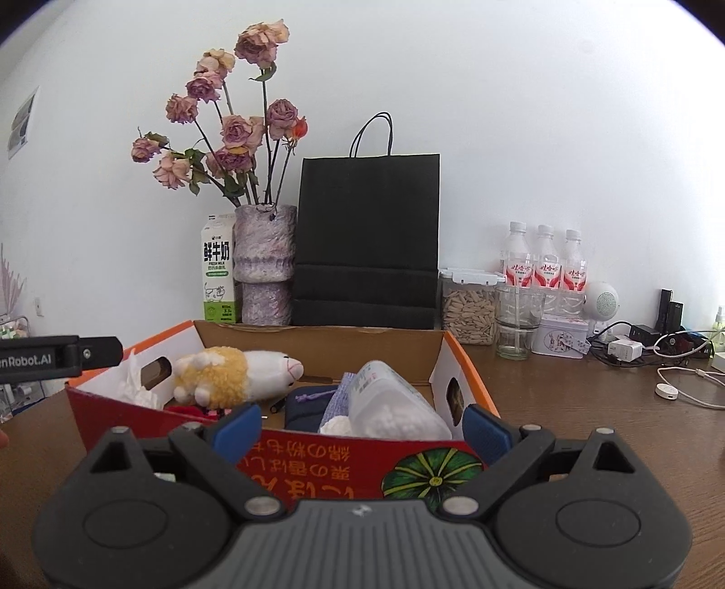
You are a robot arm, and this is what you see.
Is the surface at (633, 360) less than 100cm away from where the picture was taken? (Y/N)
Y
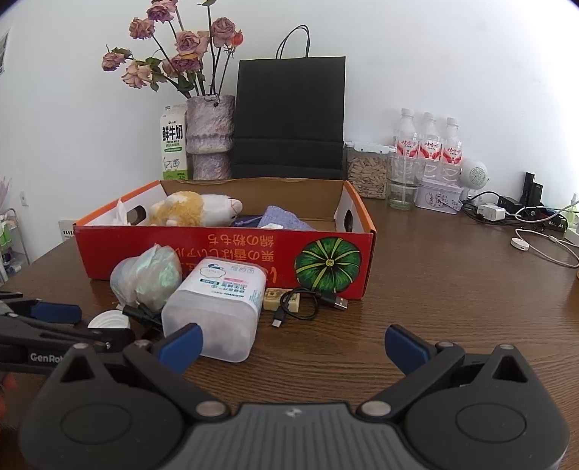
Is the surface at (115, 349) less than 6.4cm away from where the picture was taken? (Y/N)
N
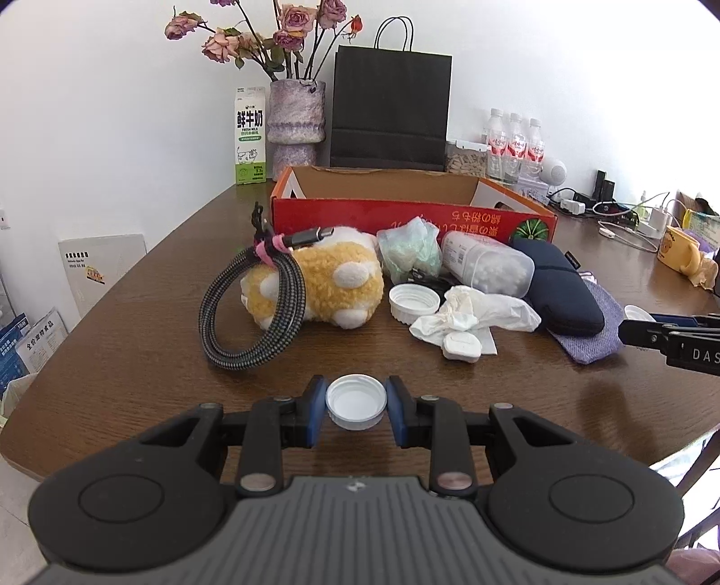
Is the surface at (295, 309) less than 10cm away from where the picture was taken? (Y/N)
N
